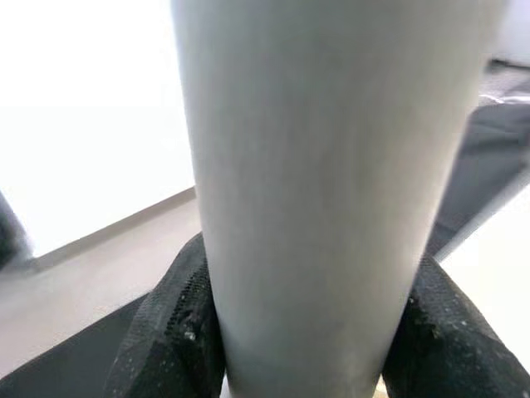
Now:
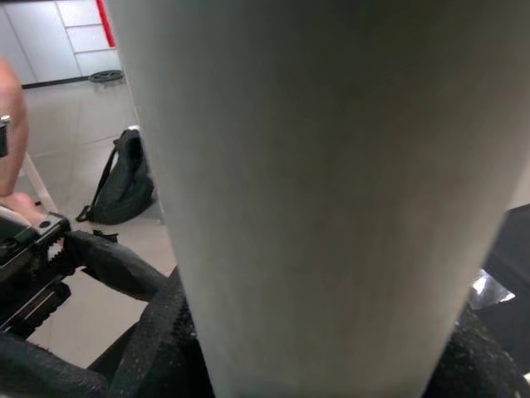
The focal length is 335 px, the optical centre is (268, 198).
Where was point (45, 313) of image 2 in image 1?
out of view
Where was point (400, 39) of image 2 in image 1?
out of view
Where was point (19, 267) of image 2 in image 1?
out of view
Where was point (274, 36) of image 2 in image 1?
out of view
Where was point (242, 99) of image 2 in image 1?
out of view
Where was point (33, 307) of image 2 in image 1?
out of view
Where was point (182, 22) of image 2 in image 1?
out of view
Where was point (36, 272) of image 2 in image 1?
out of view
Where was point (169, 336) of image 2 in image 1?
on the gripper
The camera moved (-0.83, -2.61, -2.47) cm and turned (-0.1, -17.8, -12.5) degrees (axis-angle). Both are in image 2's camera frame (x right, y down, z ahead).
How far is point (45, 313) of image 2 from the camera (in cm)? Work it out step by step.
In image 1: out of view, so can't triangulate
Estimated depth ≈ 17.4 cm
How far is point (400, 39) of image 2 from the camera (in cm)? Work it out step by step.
In image 1: out of view, so can't triangulate
Estimated depth ≈ 3.5 cm
